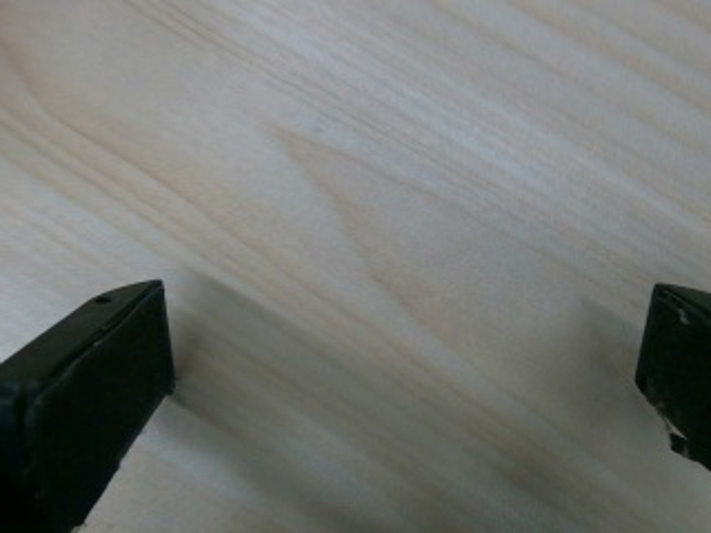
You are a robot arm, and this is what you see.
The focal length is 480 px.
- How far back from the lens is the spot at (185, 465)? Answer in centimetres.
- I'd estimate 10.0 cm.
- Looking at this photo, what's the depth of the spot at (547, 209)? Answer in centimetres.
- Its depth is about 10.4 cm.
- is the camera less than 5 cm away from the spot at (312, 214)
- No.
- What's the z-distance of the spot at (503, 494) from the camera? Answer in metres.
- The depth is 0.101 m.
